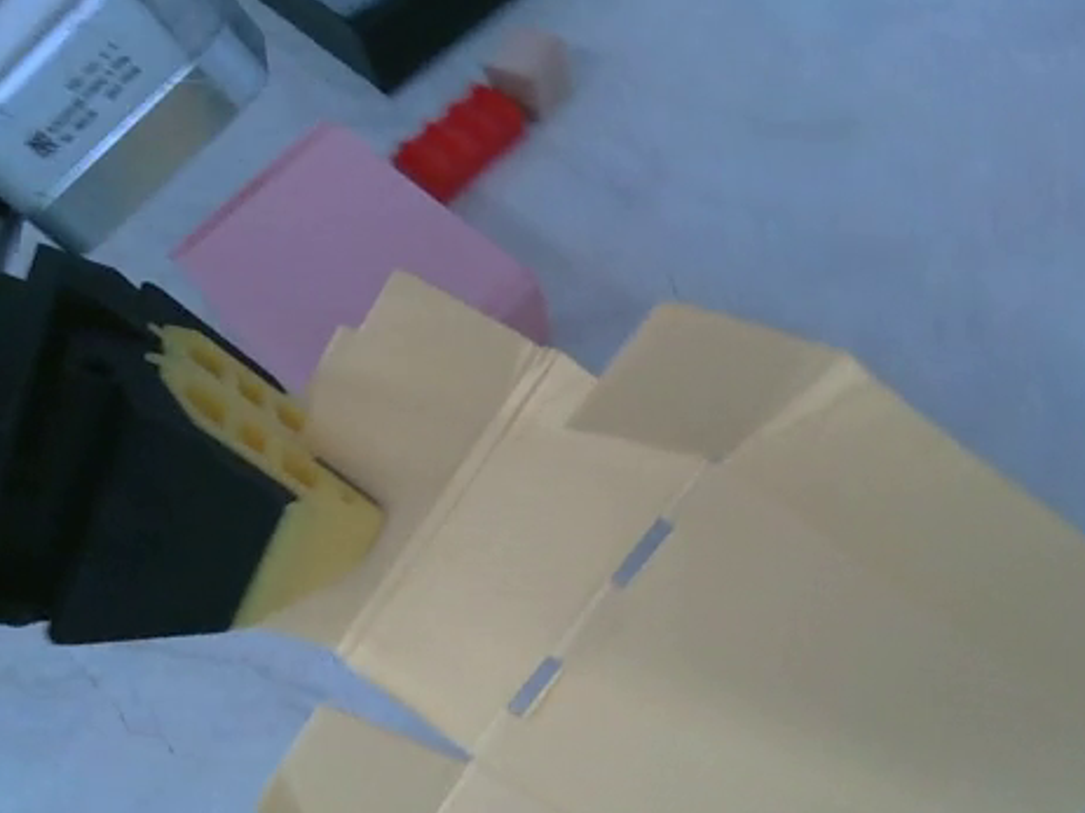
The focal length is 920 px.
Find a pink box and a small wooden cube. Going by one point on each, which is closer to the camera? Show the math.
Pink box: pixel (291, 263), depth ≈ 41.0 cm
Small wooden cube: pixel (530, 66), depth ≈ 45.2 cm
Compare the depths: 41.0 < 45.2
Closer: pink box
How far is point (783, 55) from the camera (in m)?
0.467
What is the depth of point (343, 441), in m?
0.208
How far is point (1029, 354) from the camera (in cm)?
37.7
